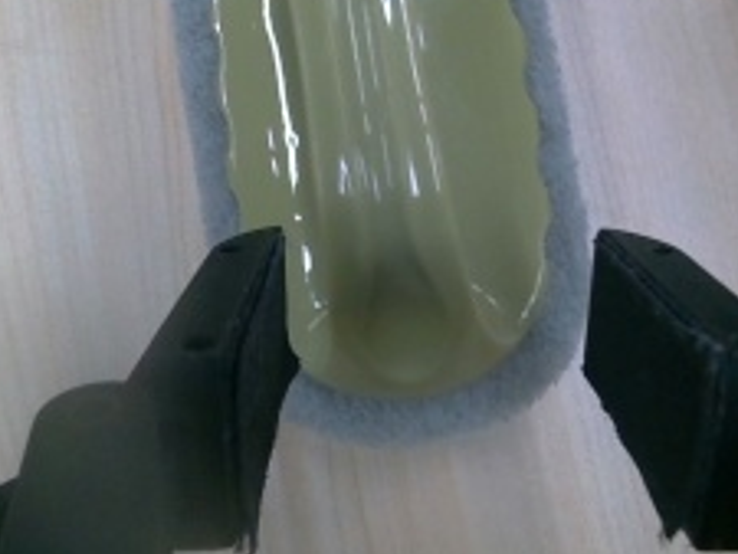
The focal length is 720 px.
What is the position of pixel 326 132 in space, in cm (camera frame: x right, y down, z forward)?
(-0.8, -2.9, 14.2)

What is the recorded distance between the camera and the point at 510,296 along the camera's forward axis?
0.14 metres

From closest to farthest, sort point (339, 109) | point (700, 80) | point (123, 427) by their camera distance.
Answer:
1. point (123, 427)
2. point (339, 109)
3. point (700, 80)

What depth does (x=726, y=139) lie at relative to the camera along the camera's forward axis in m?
0.16

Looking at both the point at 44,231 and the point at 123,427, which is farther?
the point at 44,231

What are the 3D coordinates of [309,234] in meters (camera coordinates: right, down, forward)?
(-0.012, -0.009, 0.144)

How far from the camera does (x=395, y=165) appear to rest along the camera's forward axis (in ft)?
0.46

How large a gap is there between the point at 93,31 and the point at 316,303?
9.5 centimetres

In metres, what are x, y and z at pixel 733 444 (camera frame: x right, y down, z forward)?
(0.037, 0.017, 0.072)

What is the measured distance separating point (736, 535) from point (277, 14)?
11.9cm

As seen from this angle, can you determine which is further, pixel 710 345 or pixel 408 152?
pixel 408 152

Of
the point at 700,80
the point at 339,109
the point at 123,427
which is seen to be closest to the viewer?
the point at 123,427

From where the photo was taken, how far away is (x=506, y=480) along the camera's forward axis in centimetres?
16.9

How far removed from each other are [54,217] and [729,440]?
15.8 cm

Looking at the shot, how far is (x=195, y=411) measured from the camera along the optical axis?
0.239 feet

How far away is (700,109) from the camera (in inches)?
6.49

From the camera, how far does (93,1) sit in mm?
177

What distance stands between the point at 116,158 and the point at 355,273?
7.4 centimetres

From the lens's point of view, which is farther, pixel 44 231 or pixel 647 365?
pixel 44 231

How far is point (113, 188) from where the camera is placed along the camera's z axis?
0.576 ft

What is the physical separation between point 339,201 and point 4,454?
0.11 m

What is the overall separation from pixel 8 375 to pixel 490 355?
0.389 feet

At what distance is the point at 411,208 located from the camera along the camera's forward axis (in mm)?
142
